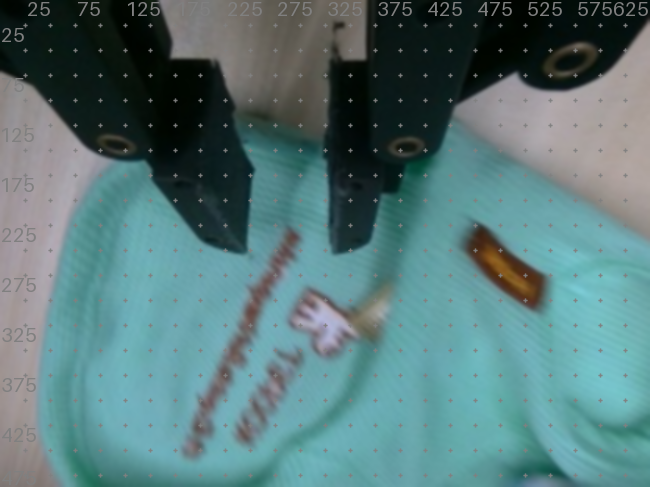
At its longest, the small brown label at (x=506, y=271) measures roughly 1.1 in.
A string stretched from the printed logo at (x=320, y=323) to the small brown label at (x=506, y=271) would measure 2.5 in.
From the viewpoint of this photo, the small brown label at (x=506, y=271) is 5.3 in away.
